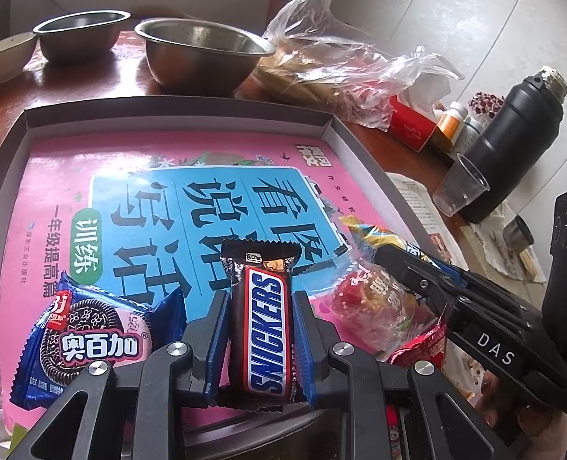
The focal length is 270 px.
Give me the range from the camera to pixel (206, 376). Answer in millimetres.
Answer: Approximately 69 millimeters
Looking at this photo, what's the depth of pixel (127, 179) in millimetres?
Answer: Approximately 154 millimeters
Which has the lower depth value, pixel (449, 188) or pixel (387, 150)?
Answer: Pixel (449, 188)
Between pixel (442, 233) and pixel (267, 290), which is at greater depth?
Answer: Pixel (442, 233)
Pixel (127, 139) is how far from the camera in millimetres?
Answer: Approximately 174 millimeters
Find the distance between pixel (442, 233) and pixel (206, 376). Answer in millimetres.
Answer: Approximately 314 millimeters
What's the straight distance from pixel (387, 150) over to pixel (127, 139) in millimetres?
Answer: Approximately 349 millimeters
